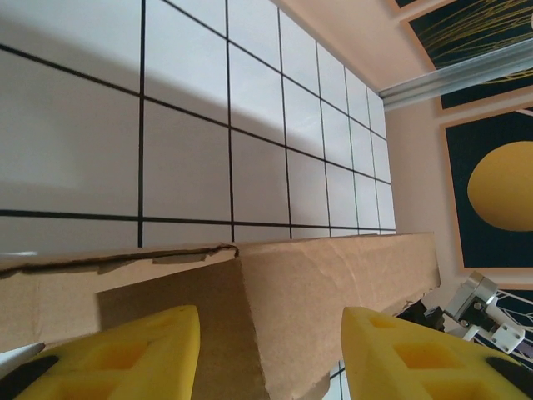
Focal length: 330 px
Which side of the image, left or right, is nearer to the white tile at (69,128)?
Left
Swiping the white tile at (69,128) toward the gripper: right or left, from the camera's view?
Right
